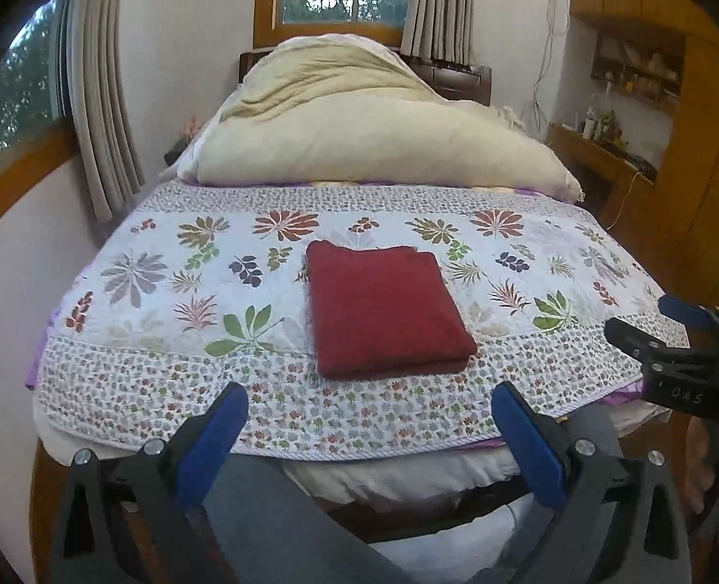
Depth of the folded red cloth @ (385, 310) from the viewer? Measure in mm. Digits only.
439
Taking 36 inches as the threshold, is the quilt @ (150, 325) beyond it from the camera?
no
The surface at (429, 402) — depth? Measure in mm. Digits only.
388
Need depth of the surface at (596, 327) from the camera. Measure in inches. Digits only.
18.9
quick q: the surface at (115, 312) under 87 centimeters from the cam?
yes
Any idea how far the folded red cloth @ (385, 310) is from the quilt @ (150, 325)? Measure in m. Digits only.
0.394
